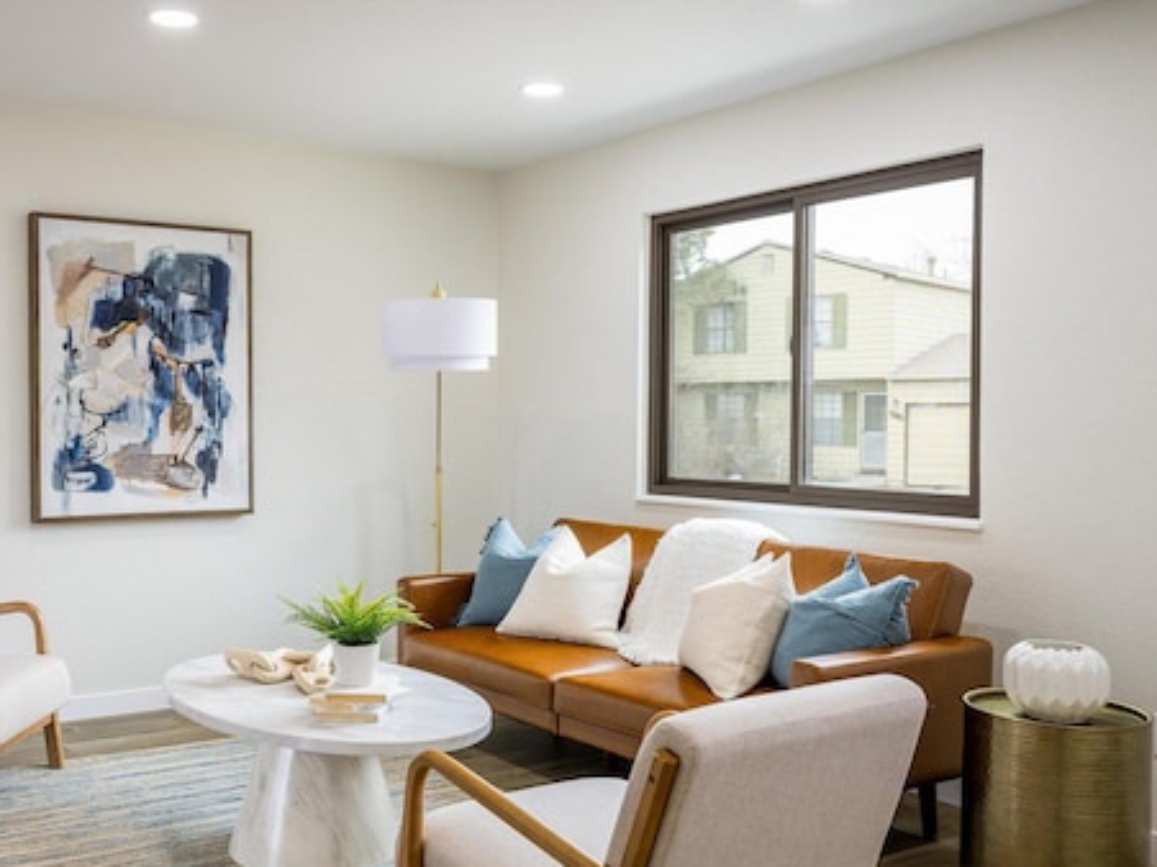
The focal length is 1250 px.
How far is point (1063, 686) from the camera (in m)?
3.039
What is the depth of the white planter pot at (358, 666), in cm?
351.8
